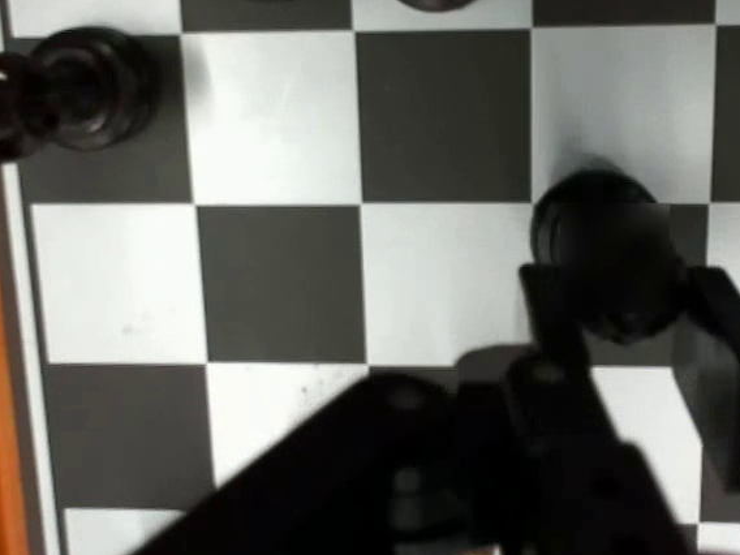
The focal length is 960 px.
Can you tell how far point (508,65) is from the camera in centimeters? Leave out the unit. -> 20.9
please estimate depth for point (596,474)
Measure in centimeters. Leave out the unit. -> 9.7
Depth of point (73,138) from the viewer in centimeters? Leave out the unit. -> 21.6
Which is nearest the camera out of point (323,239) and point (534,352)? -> point (534,352)
